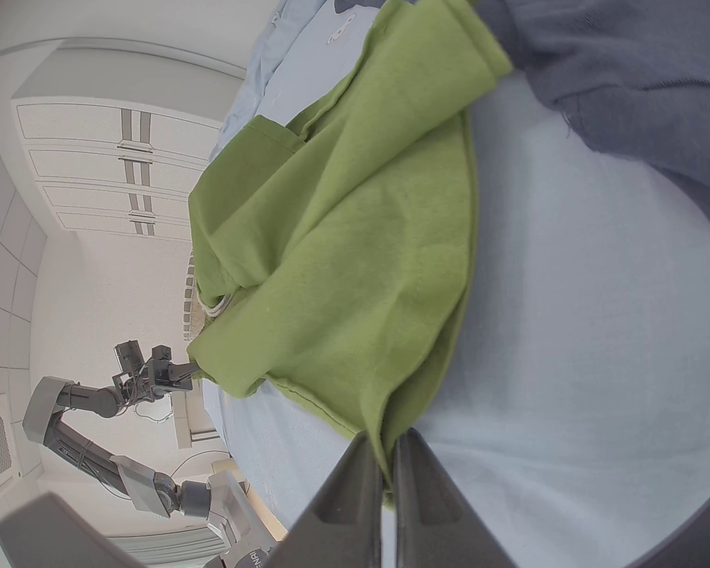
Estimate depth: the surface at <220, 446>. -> 2656 mm
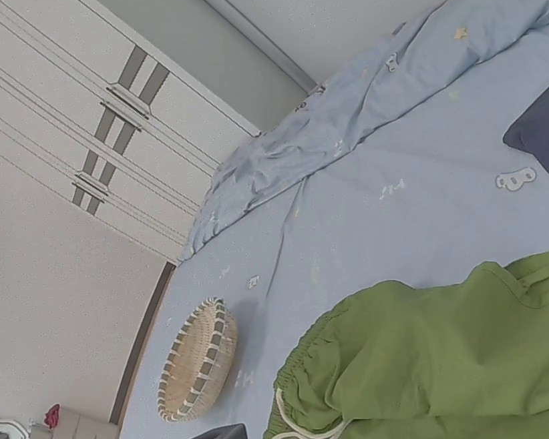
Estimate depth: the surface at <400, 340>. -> 279 mm
